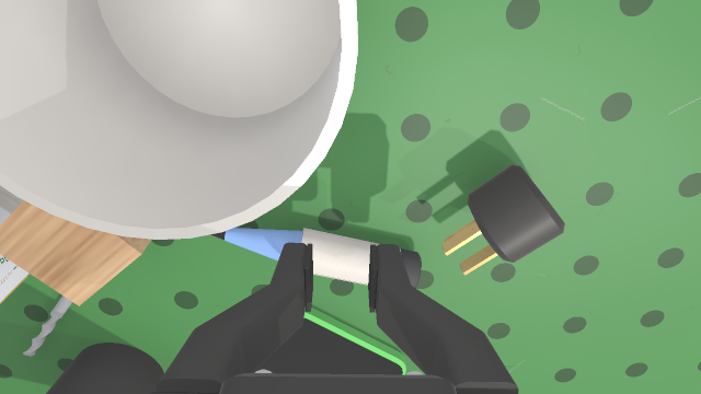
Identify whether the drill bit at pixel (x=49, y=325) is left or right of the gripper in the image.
The answer is left.

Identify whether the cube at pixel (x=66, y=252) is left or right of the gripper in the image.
The answer is left.

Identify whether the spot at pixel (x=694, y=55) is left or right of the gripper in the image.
The answer is right.

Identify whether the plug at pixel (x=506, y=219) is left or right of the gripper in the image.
The answer is right.

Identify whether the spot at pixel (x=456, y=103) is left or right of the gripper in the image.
The answer is right.

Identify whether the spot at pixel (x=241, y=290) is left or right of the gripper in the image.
The answer is left.

